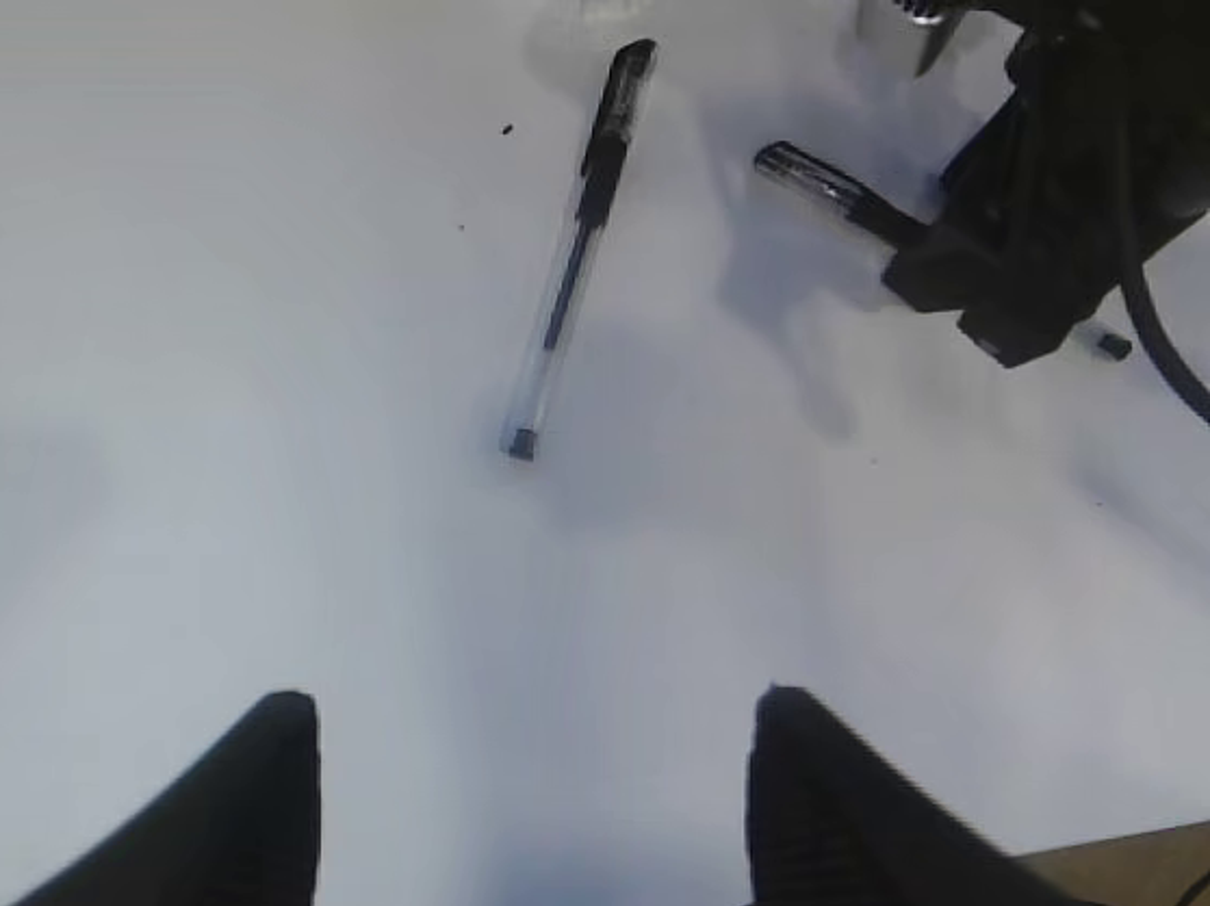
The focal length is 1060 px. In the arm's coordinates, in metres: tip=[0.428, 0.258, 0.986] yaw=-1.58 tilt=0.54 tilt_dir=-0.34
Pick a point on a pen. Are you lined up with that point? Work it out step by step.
Pen: at (606, 157)
Going straight down, the gripper lands at: (394, 681)
Offset right in the image ≈ 0.064 m
Offset up in the image ≈ 0.173 m
Image right, in the arm's axes = (cos(yaw), sin(yaw)) = (cos(-1.58), sin(-1.58)) = (-0.009, -1.000)
Image up, in the arm's axes = (-sin(yaw), cos(yaw)) = (1.000, -0.009)
Move = offset right · image right + offset up · image up = 0.064 · (-0.009, -1.000) + 0.173 · (1.000, -0.009) = (0.172, -0.066) m
New position = tip + move = (0.428, 0.258) + (0.172, -0.066) = (0.600, 0.192) m
Distance to move = √(0.172² + (-0.066)²) = 0.184 m
Lined up (within 0.02 m)? 0.184 ≥ 0.02, so no
